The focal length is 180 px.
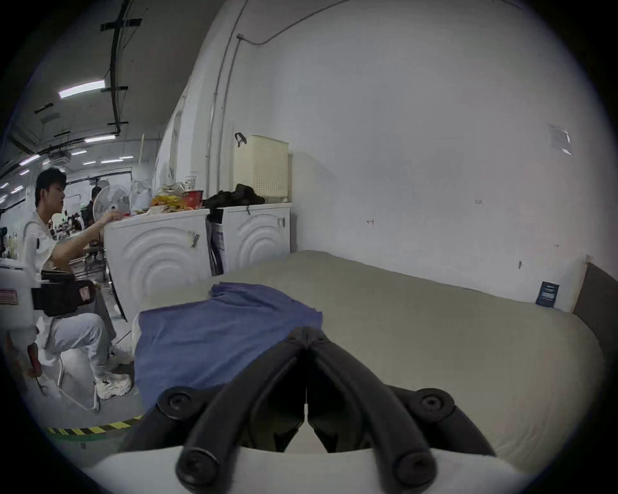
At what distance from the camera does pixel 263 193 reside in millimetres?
1226

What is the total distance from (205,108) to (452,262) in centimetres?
244.2

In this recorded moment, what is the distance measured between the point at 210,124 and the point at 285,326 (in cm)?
198.3

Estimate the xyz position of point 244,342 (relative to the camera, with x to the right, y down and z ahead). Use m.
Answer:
(-0.175, 0.256, 0.436)

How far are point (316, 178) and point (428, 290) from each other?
1067 millimetres

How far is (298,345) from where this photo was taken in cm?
8.4

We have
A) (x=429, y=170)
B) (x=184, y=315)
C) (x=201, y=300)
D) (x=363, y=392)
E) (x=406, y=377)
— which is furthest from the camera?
(x=429, y=170)

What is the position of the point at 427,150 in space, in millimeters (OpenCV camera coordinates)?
(667, -545, 798)

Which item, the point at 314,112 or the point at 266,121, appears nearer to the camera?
the point at 314,112

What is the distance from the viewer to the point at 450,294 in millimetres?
676

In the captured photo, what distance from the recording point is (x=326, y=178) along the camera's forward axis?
4.168ft

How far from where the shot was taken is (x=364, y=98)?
0.939 metres

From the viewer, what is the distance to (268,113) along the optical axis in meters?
1.522

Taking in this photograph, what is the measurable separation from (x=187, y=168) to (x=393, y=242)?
6.466 ft

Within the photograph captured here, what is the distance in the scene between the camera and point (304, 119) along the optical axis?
4.205 feet

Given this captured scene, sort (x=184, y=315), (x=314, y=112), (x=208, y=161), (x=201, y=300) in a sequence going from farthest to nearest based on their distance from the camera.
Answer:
1. (x=208, y=161)
2. (x=314, y=112)
3. (x=201, y=300)
4. (x=184, y=315)

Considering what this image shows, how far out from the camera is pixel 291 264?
1.041m

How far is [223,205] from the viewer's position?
999 mm

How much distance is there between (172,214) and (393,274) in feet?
3.891

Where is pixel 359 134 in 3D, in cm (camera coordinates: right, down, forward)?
(33.1, -75.1, 103.9)

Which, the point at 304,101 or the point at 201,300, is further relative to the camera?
the point at 304,101

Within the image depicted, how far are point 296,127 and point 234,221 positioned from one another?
0.993m

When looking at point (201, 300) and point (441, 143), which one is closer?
point (201, 300)
